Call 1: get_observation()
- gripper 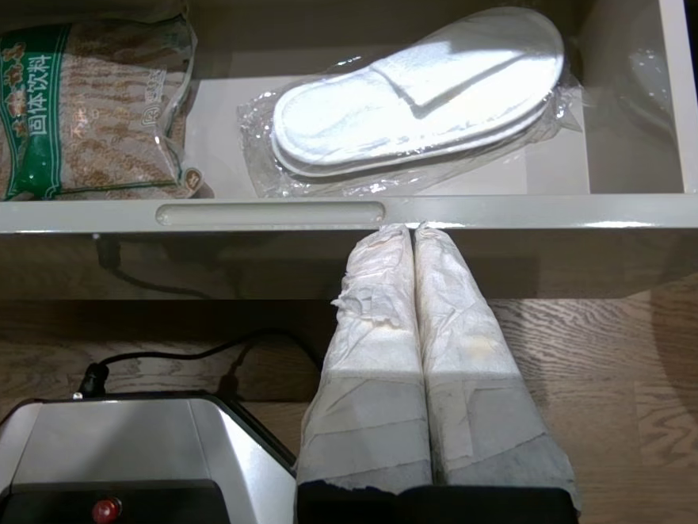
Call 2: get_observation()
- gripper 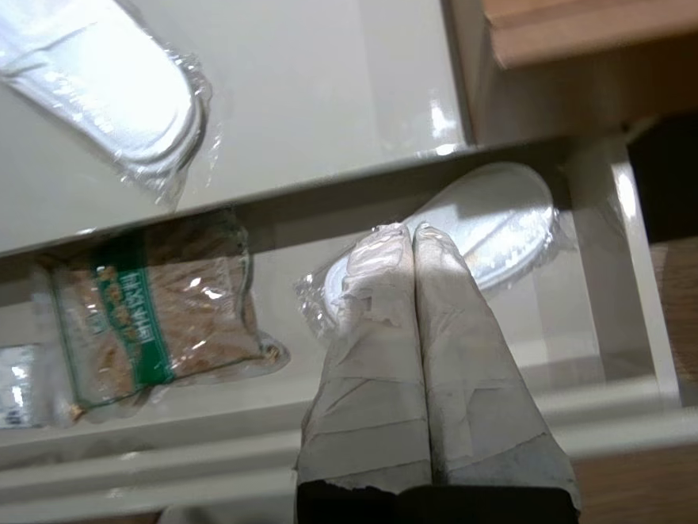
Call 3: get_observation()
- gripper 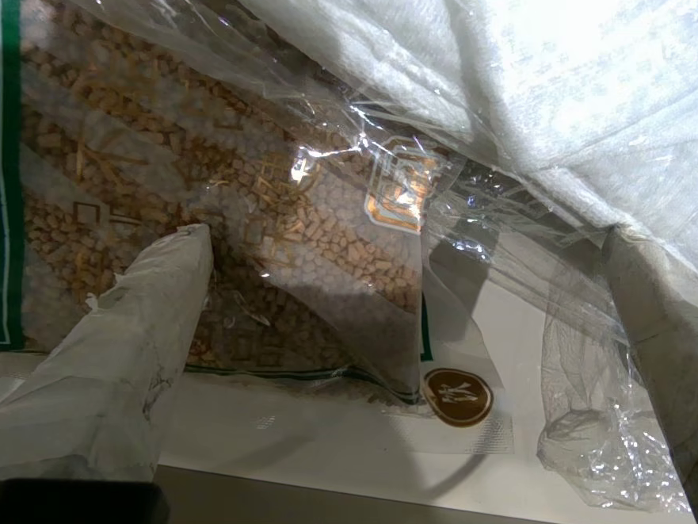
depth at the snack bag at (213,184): 14.3 cm
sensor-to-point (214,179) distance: 14.3 cm
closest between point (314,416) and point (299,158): Point (299,158)
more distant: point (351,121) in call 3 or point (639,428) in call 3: Point (639,428) in call 3
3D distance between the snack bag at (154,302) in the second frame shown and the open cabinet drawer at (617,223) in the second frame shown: 49.1 cm
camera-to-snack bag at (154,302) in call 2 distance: 59.7 cm
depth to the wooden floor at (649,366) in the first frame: 78.0 cm
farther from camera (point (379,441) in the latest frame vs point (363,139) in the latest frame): Point (379,441) in the latest frame
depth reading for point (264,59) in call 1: 52.4 cm
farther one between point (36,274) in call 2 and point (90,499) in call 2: Point (36,274) in call 2
